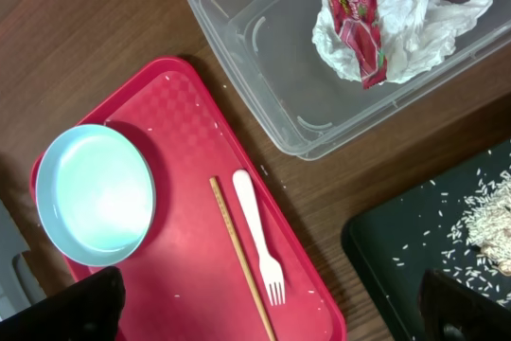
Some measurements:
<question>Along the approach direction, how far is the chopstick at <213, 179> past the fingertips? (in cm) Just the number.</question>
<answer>26.1</answer>
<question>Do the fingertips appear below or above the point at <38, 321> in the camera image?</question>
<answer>above</answer>
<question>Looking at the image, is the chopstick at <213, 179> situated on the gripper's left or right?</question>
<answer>left</answer>
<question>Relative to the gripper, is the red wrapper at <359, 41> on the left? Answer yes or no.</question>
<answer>no</answer>
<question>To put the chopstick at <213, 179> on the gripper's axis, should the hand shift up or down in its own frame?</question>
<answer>down</answer>
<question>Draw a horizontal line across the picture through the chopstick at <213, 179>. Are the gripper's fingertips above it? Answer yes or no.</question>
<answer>no</answer>
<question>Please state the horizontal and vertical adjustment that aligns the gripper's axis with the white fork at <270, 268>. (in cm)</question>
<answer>0.2 left; 18.1 down</answer>
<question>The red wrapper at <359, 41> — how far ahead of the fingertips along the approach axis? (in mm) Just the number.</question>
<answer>246</answer>
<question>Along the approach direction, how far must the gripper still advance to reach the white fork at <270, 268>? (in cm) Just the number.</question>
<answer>20.5</answer>
